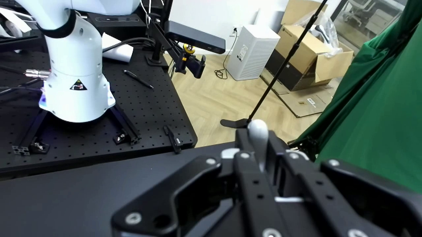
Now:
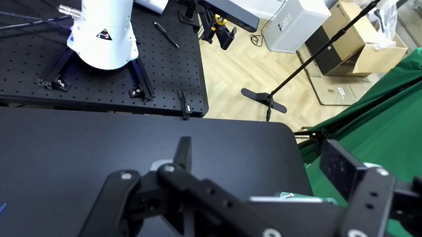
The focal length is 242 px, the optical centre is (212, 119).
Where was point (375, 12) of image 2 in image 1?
[316, 28]
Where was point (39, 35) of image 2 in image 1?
[7, 105]
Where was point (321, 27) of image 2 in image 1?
[275, 49]
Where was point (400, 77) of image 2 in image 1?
[360, 70]
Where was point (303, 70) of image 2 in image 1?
[271, 91]
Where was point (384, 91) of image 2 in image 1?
[350, 86]
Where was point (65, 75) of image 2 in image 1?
[42, 137]
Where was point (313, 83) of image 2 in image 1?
[283, 100]
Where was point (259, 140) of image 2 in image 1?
hidden
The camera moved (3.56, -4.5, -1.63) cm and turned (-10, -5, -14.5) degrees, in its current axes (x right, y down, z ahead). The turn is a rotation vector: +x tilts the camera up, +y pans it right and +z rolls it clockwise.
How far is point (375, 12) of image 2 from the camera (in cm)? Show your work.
Same point in image 1: (316, 28)
Lens distortion: small
With the camera's turn undone = (316, 28) rotated by (10, 5, 14.5) degrees = (380, 7)
Shift in x = 380 - 375 = 5 px, too small to triangulate
Depth ≈ 247.2 cm
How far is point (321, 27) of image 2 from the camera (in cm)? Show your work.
Same point in image 1: (275, 49)
Lens distortion: small
With the camera's turn undone = (275, 49) rotated by (10, 5, 14.5) degrees = (326, 21)
Shift in y = 21 - 27 = -6 px, too small to triangulate
Depth ≈ 245.0 cm
